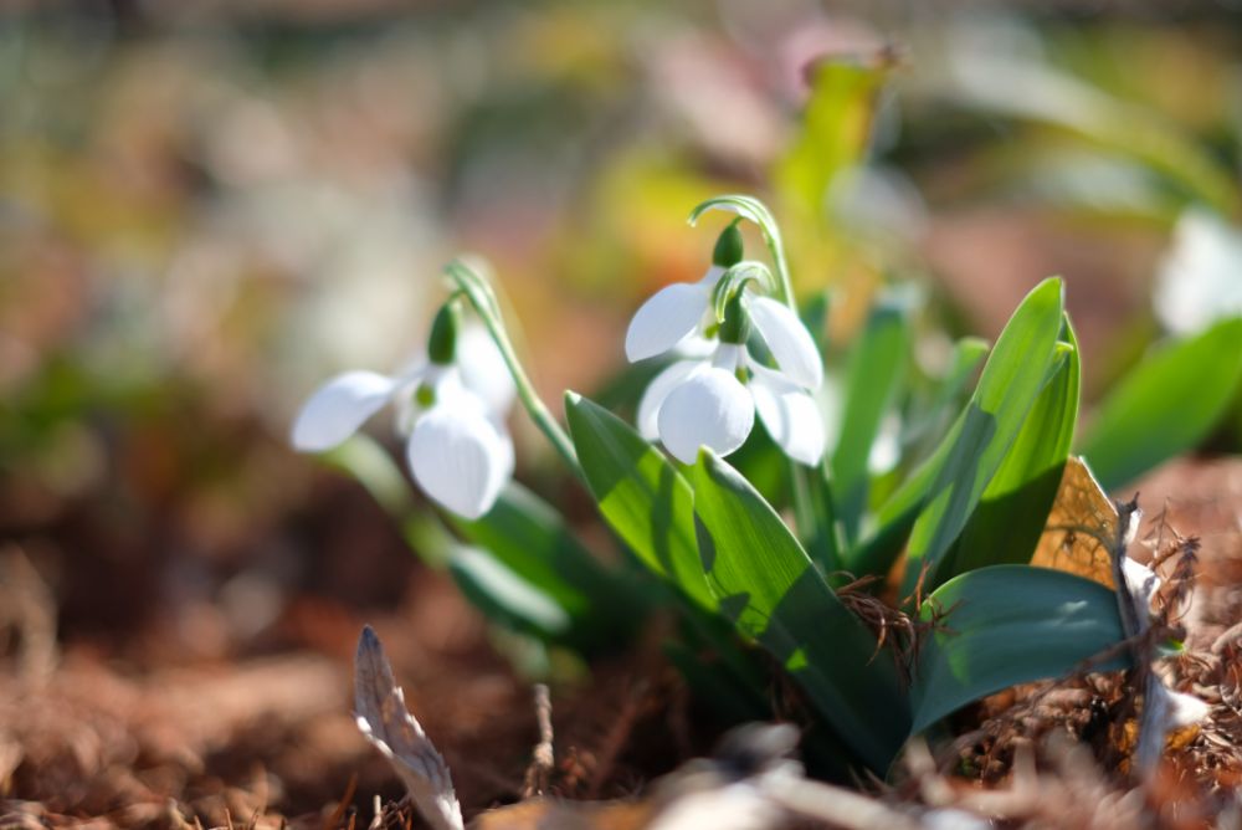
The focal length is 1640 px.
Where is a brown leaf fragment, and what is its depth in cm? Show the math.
Position in the image: (1079, 527)
Endpoints: (1079, 459), (1079, 575)
Size in pixels = 575 − 459 = 116 px
Real size ≈ 2.0 cm
Depth = focal length × real size / size in pixels = 1640 × 2.0 / 116 = 28.3 cm
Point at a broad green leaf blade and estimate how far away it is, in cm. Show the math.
Position in the image: (795, 614)
Endpoints: (693, 467), (894, 753)
Size in pixels = √((894 − 693)² + (753 − 467)²) = 350 px
Real size ≈ 6.0 cm
Depth = focal length × real size / size in pixels = 1640 × 6.0 / 350 = 28.1 cm
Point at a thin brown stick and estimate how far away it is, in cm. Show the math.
Position in the image: (542, 747)
Endpoints: (534, 795), (547, 686)
Size in pixels = √((547 − 534)² + (795 − 686)²) = 110 px
Real size ≈ 2.0 cm
Depth = focal length × real size / size in pixels = 1640 × 2.0 / 110 = 29.8 cm
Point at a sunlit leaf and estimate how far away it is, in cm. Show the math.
Position in the image: (988, 428)
Endpoints: (903, 592), (1060, 281)
Size in pixels = √((1060 − 903)² + (592 − 281)²) = 348 px
Real size ≈ 5.8 cm
Depth = focal length × real size / size in pixels = 1640 × 5.8 / 348 = 27.3 cm
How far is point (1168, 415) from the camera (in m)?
0.326
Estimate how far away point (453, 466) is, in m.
0.285
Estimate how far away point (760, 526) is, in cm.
27.0
